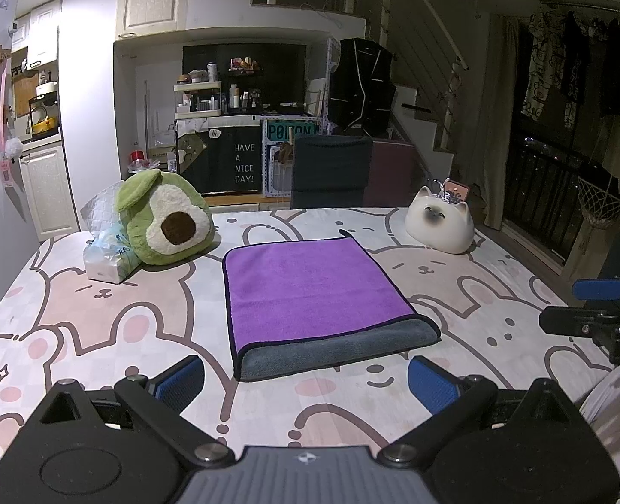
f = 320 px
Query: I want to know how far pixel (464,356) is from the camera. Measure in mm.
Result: About 421 mm from the camera.
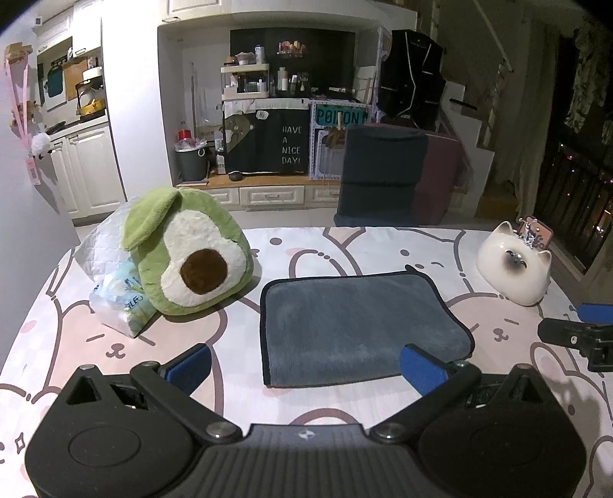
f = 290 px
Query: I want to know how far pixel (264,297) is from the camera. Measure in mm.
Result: About 436 mm from the camera.
